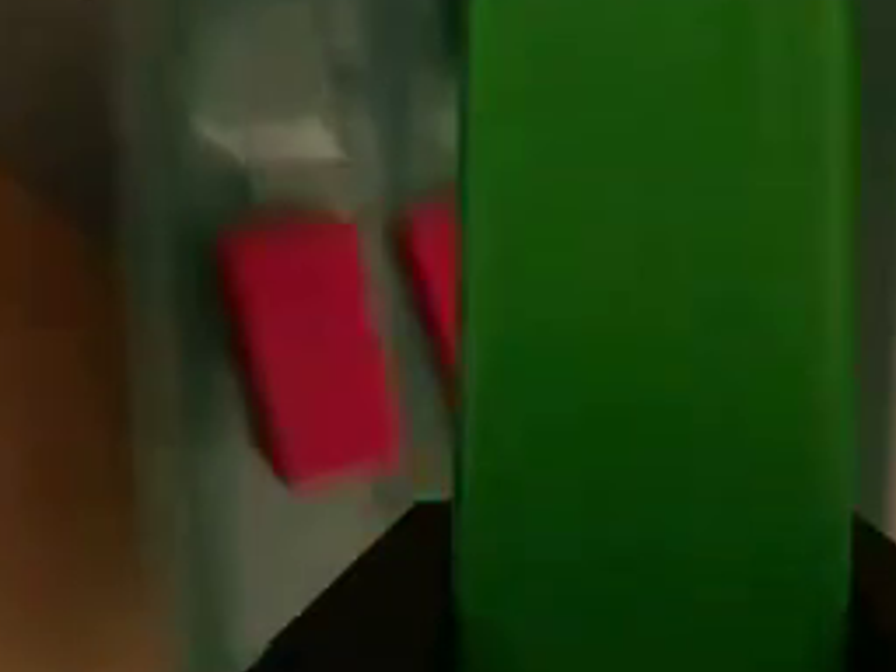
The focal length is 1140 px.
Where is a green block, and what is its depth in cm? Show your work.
Location: (659, 117)
Opposite edges: (465, 374), (853, 379)
Apparent size = √((853 − 465)² + (379 − 374)²) = 388 px
True size ≈ 2.9 cm
Depth = focal length × true size ÷ apparent size = 1140 × 2.9 ÷ 388 = 8.5 cm
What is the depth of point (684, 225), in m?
0.085
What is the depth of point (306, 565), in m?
0.304
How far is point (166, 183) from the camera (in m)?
0.275
